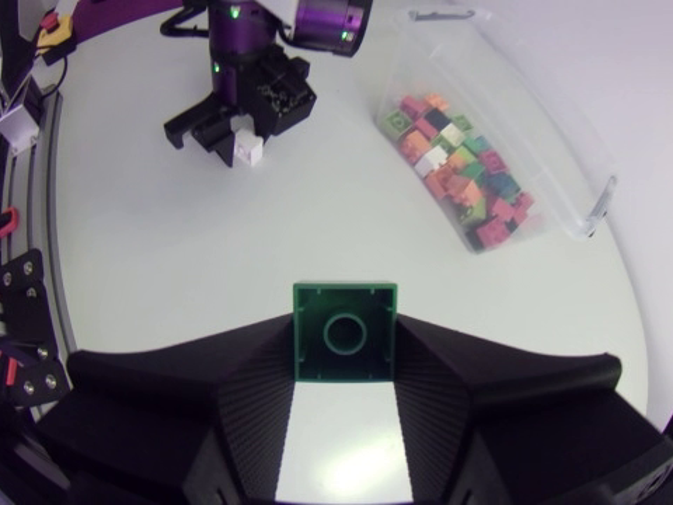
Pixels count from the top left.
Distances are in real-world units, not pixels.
Query: need distance the spot at pixel (x=397, y=241) to the spot at pixel (x=283, y=178)
Result: 0.149 m
Query: Does the spot at pixel (x=296, y=376) or the spot at pixel (x=394, y=215) sit farther from the camera?
Result: The spot at pixel (x=394, y=215)
Query: depth of the spot at pixel (x=320, y=73)
Result: 0.418 m
Query: Estimate the camera's range to the spot at pixel (x=397, y=241).
Result: 0.363 m
Query: Please tell me the depth of the spot at pixel (x=283, y=178) as seen from the camera.
Result: 0.356 m
Query: Less than 0.06 m between the lens and the spot at pixel (x=330, y=359)? Return a boolean.
Result: False
